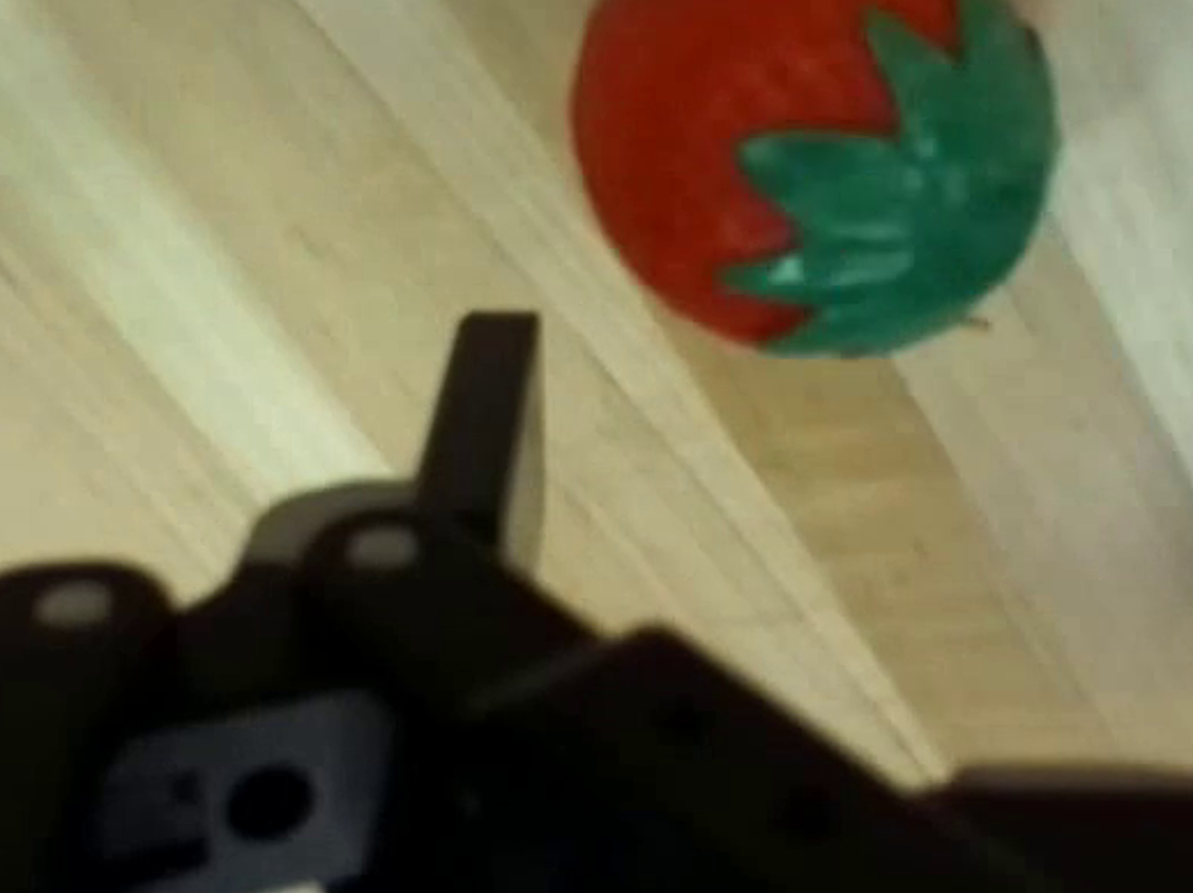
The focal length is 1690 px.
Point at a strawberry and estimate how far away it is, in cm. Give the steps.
Position in the image: (811, 93)
Edge pixels: (574, 128), (1055, 128)
Size in pixels = 1055 - 574 = 481 px
Actual size ~ 4.6 cm
Distance = focal length * actual size / size in pixels = 1690 * 4.6 / 481 = 16.2 cm
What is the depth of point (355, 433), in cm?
23.9
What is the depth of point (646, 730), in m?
0.089
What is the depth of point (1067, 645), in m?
0.224
